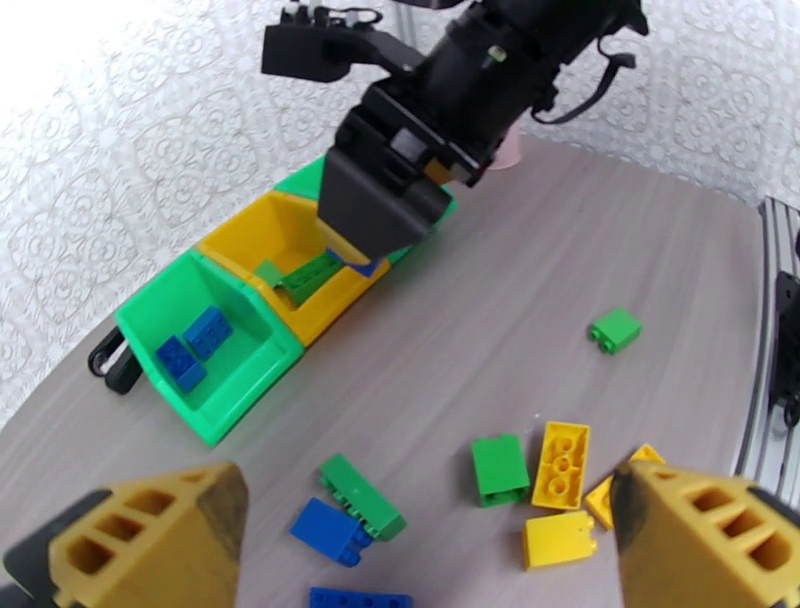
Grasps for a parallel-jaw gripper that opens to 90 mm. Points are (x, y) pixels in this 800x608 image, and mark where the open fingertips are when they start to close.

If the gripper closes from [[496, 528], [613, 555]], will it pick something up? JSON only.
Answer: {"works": true}

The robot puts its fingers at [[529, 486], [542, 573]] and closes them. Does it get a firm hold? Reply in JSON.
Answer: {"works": false, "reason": "blocked"}

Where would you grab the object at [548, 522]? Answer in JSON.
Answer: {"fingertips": [[551, 508], [559, 582]]}

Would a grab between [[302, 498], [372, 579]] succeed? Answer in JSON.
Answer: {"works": true}

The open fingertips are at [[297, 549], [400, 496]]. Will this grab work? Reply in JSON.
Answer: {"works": true}

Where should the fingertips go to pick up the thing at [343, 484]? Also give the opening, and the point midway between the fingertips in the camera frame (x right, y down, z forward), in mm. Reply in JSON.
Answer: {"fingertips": [[304, 559], [383, 477]], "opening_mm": 86, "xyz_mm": [-53, 159, 254]}

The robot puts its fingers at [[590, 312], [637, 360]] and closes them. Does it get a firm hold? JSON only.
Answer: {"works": true}

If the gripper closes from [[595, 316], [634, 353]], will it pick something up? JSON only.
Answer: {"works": true}

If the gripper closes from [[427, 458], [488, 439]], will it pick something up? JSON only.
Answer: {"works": false, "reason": "slips"}

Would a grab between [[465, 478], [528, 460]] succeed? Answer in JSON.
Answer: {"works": true}

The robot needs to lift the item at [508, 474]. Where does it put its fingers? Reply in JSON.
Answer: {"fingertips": [[460, 481], [535, 467]]}

